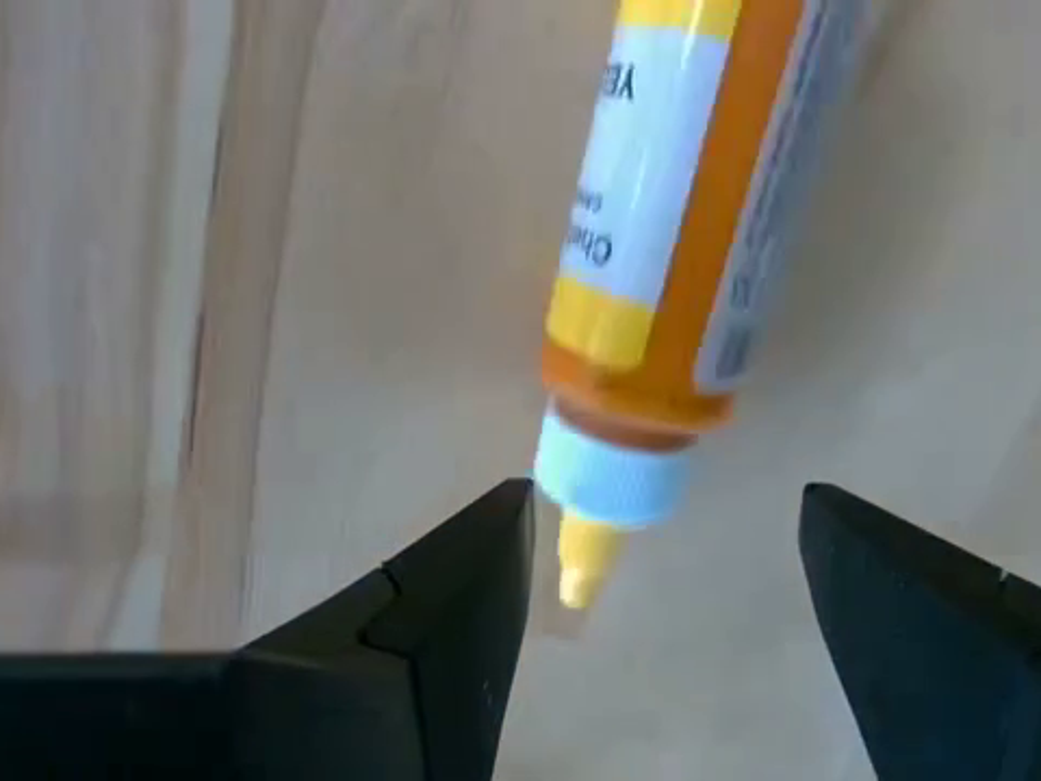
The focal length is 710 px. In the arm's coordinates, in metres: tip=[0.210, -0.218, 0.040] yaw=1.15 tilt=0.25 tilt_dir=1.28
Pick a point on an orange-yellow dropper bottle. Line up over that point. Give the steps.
Orange-yellow dropper bottle: pixel (675, 239)
Where the gripper would land: (662, 492)
Offset right in the picture ≈ 0.000 m
Offset up in the picture ≈ 0.043 m
Picture right, in the arm's axes = (cos(yaw), sin(yaw)) = (cos(1.15), sin(1.15)) = (0.408, 0.913)
Picture up, in the arm's axes = (-sin(yaw), cos(yaw)) = (-0.913, 0.408)
Move = offset right × picture right + offset up × picture up = 0.000 × (0.408, 0.913) + 0.043 × (-0.913, 0.408) = (-0.039, 0.018) m
Target = tip + move = (0.210, -0.218) + (-0.039, 0.018) = (0.171, -0.200) m
Distance to move = √((-0.039)² + 0.018²) = 0.043 m
Lined up to begin with (within 0.02 m)? 0.043 ≥ 0.02, so no
